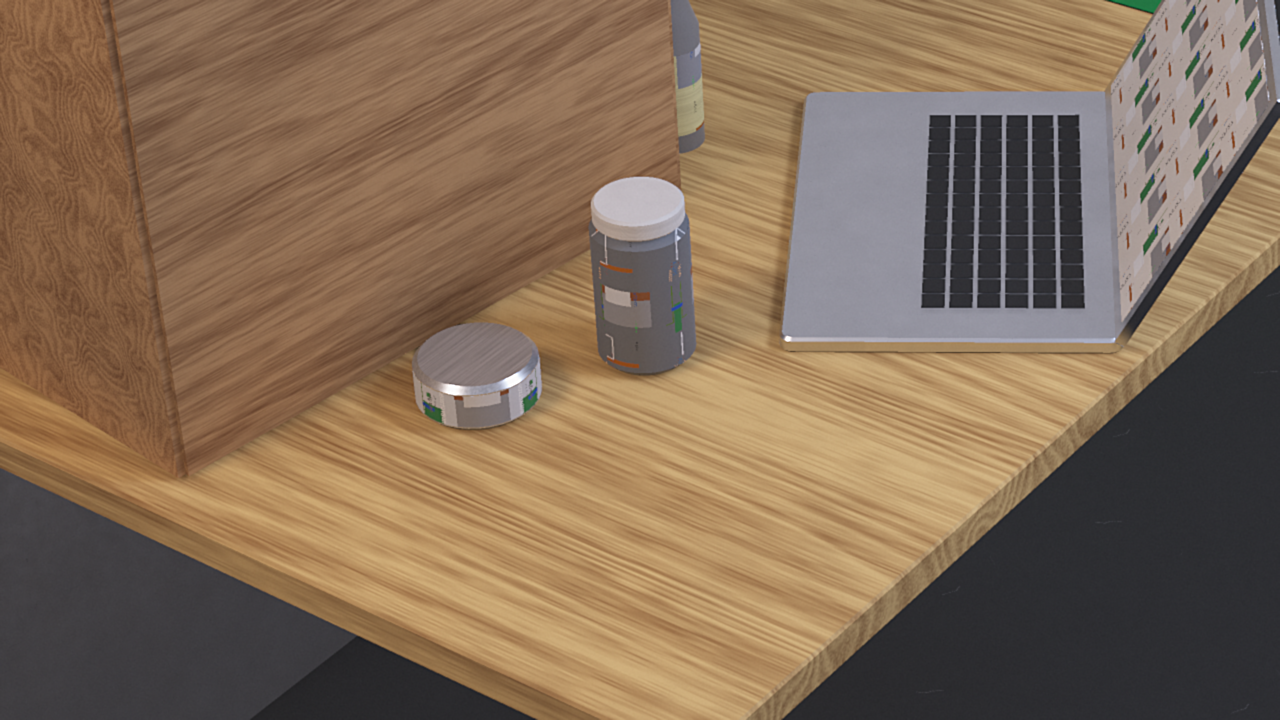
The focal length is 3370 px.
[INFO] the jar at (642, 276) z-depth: 2.2 m
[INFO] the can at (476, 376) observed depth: 2.2 m
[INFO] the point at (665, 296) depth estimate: 2.2 m
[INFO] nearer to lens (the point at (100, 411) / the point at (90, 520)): the point at (100, 411)
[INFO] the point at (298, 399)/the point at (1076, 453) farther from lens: the point at (1076, 453)
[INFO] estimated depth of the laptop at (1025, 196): 2.4 m
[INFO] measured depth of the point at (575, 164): 2.4 m
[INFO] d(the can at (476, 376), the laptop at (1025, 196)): 0.4 m
